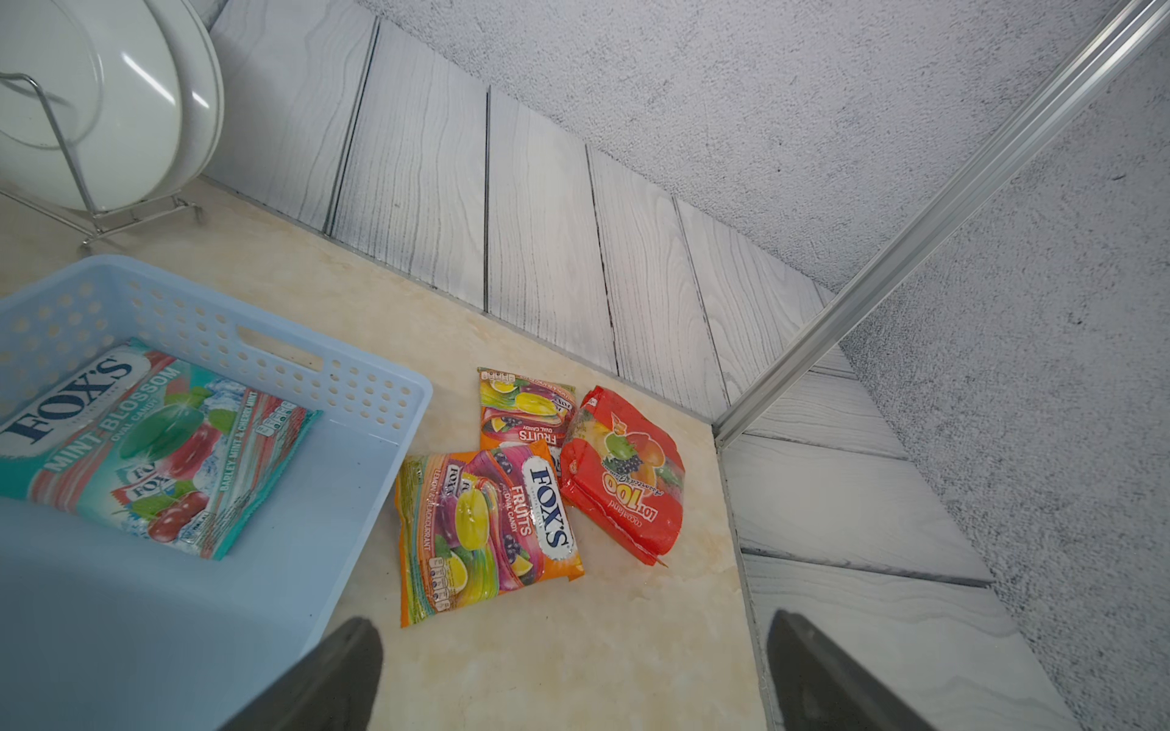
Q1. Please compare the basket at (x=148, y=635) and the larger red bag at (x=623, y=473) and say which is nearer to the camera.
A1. the basket

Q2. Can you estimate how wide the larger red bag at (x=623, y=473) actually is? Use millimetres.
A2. about 146 mm

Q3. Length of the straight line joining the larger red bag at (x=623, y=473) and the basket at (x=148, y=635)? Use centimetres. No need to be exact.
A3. about 36 cm

